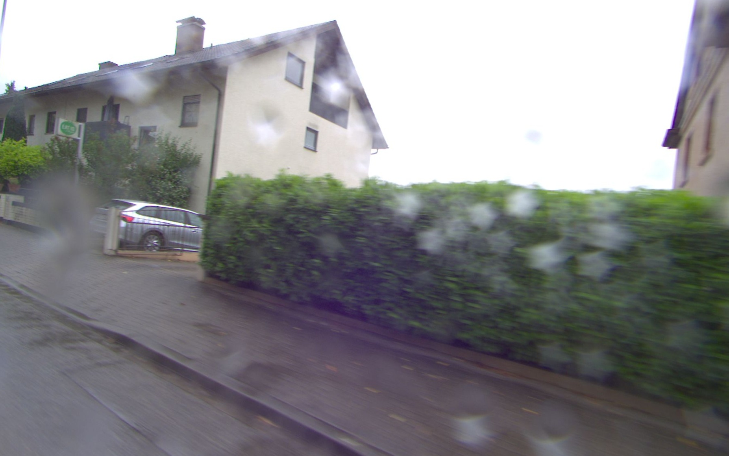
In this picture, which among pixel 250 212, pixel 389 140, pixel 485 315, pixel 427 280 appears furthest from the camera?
pixel 250 212

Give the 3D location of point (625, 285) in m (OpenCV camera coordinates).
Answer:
(2.56, 0.54, 3.89)

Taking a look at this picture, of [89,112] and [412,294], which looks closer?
[412,294]

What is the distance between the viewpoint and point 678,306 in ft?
11.9

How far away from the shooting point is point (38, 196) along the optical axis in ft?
52.7

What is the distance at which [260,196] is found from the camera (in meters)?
6.87

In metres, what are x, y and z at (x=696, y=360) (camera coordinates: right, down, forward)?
(2.95, 1.13, 3.50)

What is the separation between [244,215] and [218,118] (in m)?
10.5

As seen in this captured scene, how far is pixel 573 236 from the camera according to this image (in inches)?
165

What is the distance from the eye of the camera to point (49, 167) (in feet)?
42.4

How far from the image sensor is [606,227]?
13.4 feet

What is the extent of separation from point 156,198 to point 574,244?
587 inches

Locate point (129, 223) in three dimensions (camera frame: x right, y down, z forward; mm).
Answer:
(-5892, -110, 10153)

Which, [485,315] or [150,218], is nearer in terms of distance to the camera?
[485,315]

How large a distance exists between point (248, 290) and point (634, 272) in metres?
5.61

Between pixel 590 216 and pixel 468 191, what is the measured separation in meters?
1.47

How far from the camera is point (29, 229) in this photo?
508 inches

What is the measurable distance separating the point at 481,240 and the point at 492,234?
0.15 meters

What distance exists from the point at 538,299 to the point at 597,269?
2.17 feet

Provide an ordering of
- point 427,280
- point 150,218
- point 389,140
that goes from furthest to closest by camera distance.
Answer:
point 150,218 → point 389,140 → point 427,280

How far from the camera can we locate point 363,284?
5513 mm

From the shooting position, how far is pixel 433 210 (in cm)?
508
